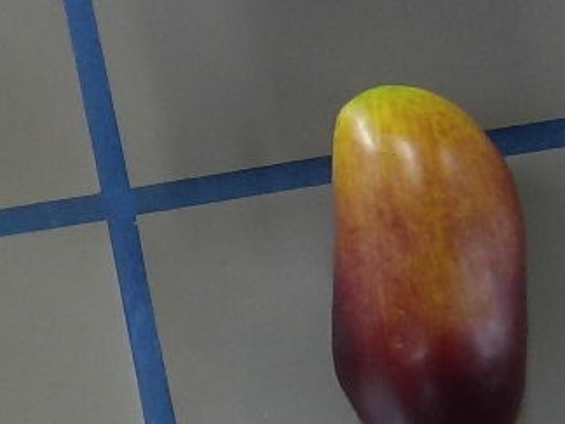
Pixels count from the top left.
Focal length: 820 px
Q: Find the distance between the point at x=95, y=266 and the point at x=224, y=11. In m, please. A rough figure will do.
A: 0.10m
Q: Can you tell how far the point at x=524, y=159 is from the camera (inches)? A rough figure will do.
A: 11in or so.
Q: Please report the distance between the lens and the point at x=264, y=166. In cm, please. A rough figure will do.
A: That's 30cm.
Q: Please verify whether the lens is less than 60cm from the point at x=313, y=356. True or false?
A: true
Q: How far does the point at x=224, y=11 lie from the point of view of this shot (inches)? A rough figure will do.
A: About 12in from the camera.
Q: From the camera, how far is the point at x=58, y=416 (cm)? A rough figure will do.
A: About 32cm.
